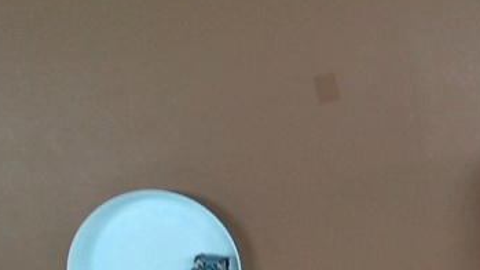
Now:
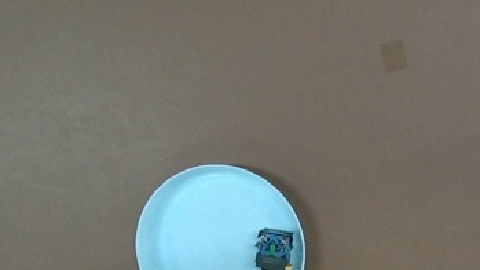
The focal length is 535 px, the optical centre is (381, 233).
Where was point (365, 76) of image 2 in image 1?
[299, 106]
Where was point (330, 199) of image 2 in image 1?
[267, 224]
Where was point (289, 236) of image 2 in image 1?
[225, 260]
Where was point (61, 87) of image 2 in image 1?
out of view
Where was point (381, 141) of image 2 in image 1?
[316, 168]
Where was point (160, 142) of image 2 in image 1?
[93, 169]
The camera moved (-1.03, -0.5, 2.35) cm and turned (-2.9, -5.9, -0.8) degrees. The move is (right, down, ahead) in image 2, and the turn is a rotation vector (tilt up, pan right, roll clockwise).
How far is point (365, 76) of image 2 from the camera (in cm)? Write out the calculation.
Same point in image 1: (299, 106)
Lens distortion: small
Corrected for the turn = (299, 106) rotated by (2.9, 5.9, 0.8) degrees = (356, 78)
Parallax in x = 356 - 365 = -9 px, too small to triangulate
Depth by eye ≈ 55.7 cm
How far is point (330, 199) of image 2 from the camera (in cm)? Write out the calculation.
Same point in image 1: (267, 224)
Lens distortion: small
Corrected for the turn = (267, 224) rotated by (2.9, 5.9, 0.8) degrees = (324, 196)
Parallax in x = 324 - 330 = -6 px, too small to triangulate
Depth by eye ≈ 58.0 cm
